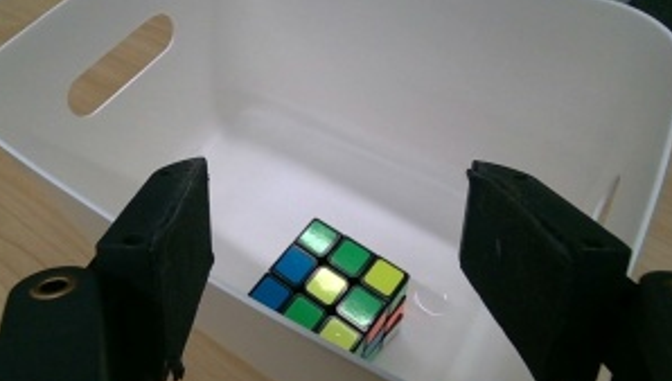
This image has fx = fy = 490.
Pick the farther one: the point at (98, 77) or the point at (632, 188). Reply in plain English. Answer: Farther: the point at (98, 77)
ok so the scrambled puzzle cube and the point at (271, 240), which one is further away from the camera in this shot
Reply in plain English. Answer: It would be the point at (271, 240).
Which of the point at (12, 48) and the point at (594, 298) is at the greater distance from the camera? Reply in plain English. Answer: The point at (12, 48) is the more distant one.
